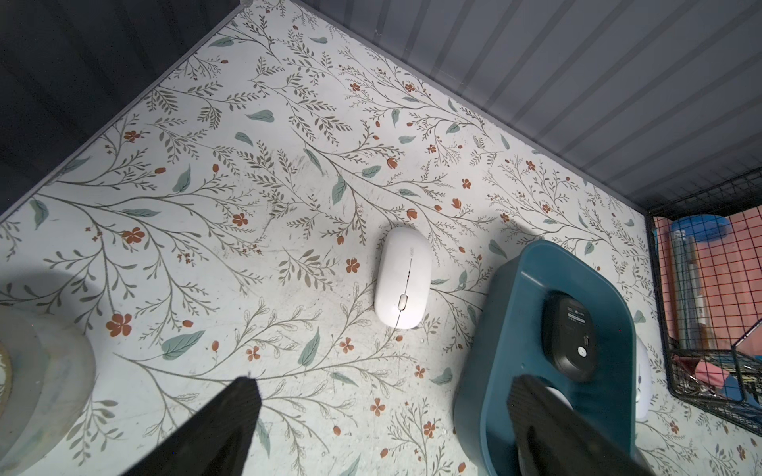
**Question:** Can I get the width of the black mouse? (in inches)
**Answer:** Roughly 2.5 inches

